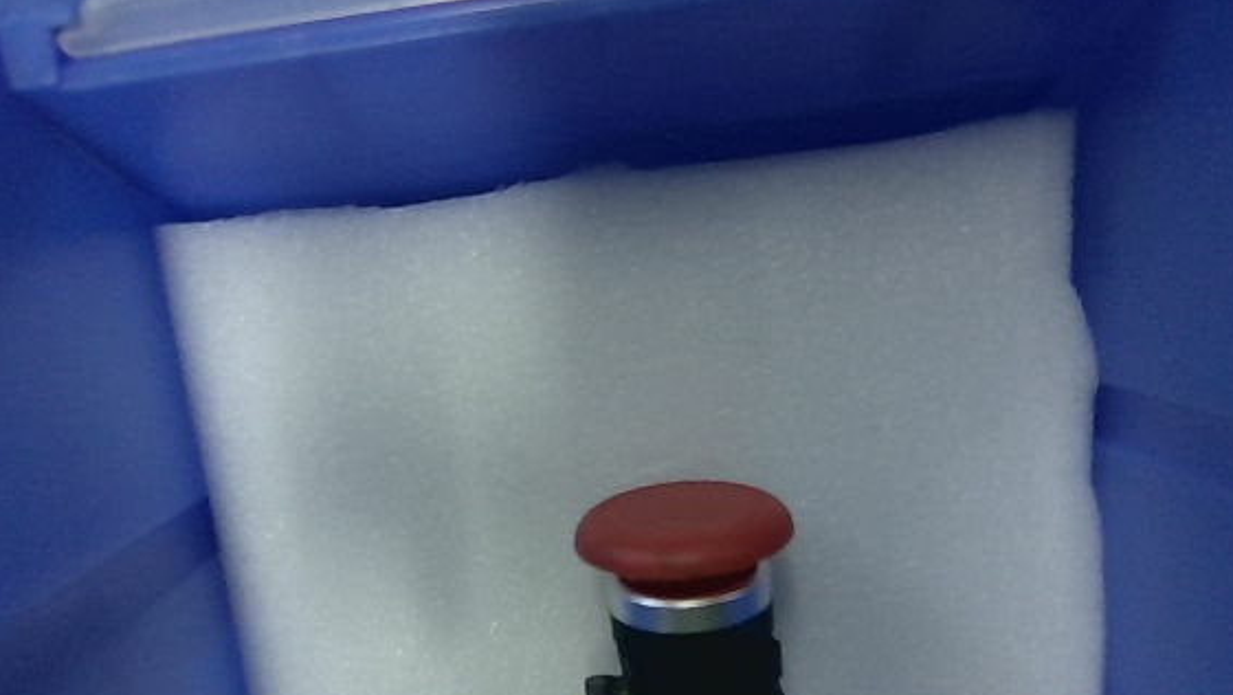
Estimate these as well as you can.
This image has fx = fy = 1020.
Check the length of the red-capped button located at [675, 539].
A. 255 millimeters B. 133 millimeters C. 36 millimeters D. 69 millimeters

C

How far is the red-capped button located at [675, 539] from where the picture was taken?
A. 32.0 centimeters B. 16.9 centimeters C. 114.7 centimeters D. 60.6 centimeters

B

